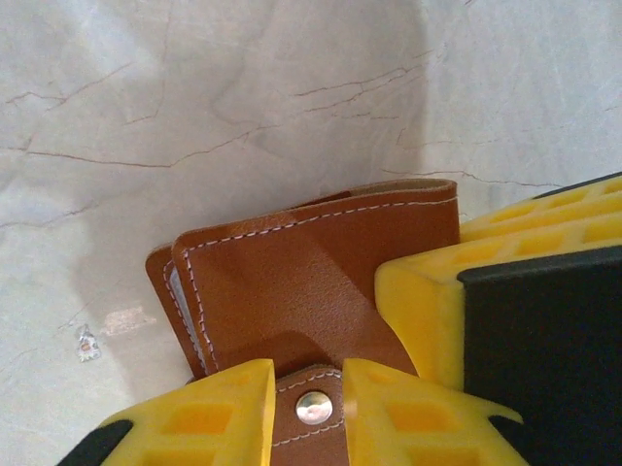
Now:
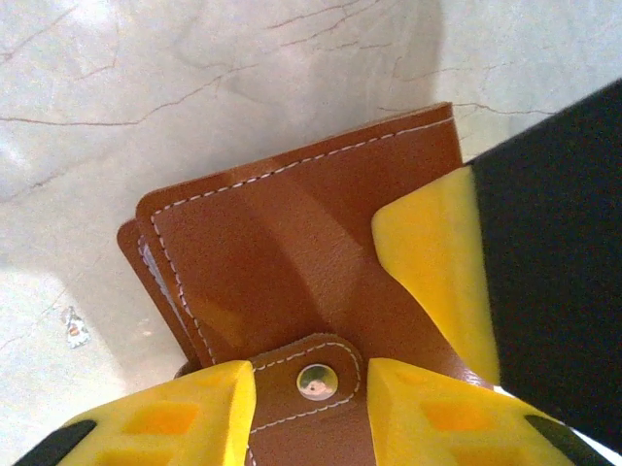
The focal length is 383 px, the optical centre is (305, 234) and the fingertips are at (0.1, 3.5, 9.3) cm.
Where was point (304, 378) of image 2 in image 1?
[302, 404]
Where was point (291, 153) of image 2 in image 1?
[313, 208]
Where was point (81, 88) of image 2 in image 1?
[124, 133]
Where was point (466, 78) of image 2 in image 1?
[457, 150]
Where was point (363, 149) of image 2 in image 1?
[376, 211]
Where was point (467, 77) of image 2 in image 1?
[458, 149]
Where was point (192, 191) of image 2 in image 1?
[224, 234]
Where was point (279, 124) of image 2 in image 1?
[295, 177]
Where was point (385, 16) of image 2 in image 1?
[395, 94]
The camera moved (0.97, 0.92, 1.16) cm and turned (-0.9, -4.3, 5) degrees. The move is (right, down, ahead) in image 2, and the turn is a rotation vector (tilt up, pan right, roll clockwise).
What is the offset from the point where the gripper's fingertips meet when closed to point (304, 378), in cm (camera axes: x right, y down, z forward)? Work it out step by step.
Match in image 1: (302, 404)
Lens distortion: small
Without the rotation = (302, 404) rotated by (0.9, 4.3, -5) degrees = (345, 396)
Shift in x = 345 − 304 = 41 px
Pixels from centre = 345 − 305 = 40 px
Depth = (focal length × move right − pixels from centre × move ahead) ÷ shift = (383 × 0.97 − 40 × 1.16) ÷ 41 = (371.51 − 46.4) ÷ 41 = 325.11 ÷ 41 = 7.9 cm
Right of the camera = (x − centre x) × depth ÷ focal length = (304 − 305) × 7.9 ÷ 383 = 0.0 cm
Down from the camera = (y − centre y) × depth ÷ focal length = (378 − 234) × 7.9 ÷ 383 = 3.0 cm
Offset = (right, down, depth) − fingertips = (0.0, 3.0, 7.9) − (0.1, 3.5, 9.3) = (-0.1, -0.5, -1.4) cm
Between the fingers? maybe
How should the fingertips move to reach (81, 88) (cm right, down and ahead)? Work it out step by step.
Match in image 1: (124, 133)
Lens distortion: small
Without the rotation = (124, 133) rotated by (0.9, 4.3, -5) degrees = (149, 144)
Shift in x = 149 − 81 = 68 px
Pixels from centre = 149 − 305 = -156 px
Depth = (focal length × move right − pixels from centre × move ahead) ÷ shift = (383 × 0.97 − (-156) × 1.16) ÷ 68 = (371.51 − (-180.96)) ÷ 68 = 552.47 ÷ 68 = 8.1 cm
Right of the camera = (x − centre x) × depth ÷ focal length = (81 − 305) × 8.1 ÷ 383 = -4.7 cm
Down from the camera = (y − centre y) × depth ÷ focal length = (88 − 234) × 8.1 ÷ 383 = -3.1 cm
Offset = (right, down, depth) − fingertips = (-4.7, -3.1, 8.1) − (0.1, 3.5, 9.3) = (-4.8, -6.6, -1.2) cm
Between the fingers? no
